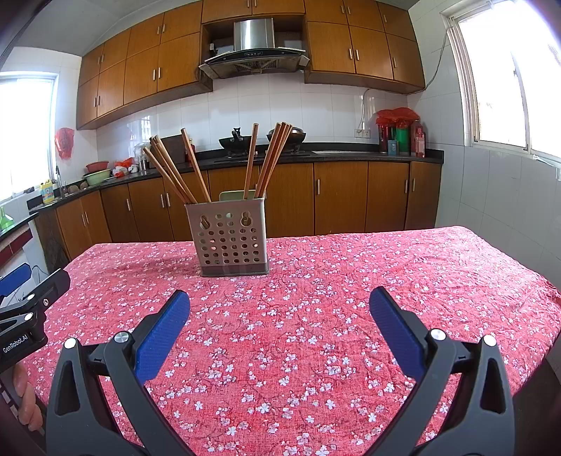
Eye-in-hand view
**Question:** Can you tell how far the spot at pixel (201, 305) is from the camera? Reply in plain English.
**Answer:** It's about 299 mm away.

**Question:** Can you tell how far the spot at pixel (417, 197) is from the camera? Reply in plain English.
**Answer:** It's about 1506 mm away.

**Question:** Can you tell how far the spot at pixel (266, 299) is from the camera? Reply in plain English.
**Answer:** It's about 312 mm away.

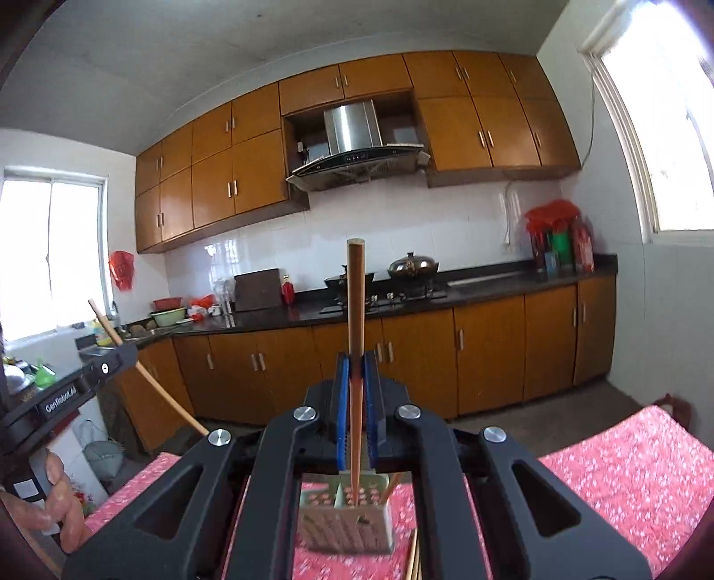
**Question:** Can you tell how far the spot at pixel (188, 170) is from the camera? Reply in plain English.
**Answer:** It's about 1694 mm away.

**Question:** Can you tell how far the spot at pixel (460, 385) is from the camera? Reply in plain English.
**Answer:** It's about 1367 mm away.

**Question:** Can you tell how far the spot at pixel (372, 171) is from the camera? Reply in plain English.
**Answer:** It's about 1656 mm away.

